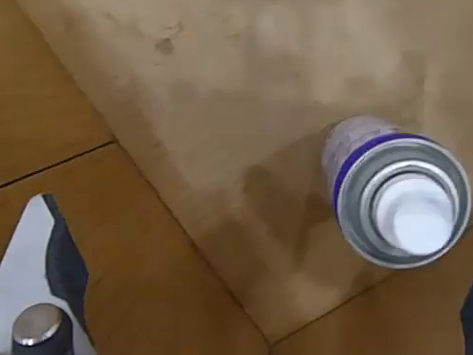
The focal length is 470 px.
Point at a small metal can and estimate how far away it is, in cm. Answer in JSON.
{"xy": [401, 195], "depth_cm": 13.7}
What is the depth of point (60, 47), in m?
0.237
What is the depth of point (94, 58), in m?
0.238
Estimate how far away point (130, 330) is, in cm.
17.3
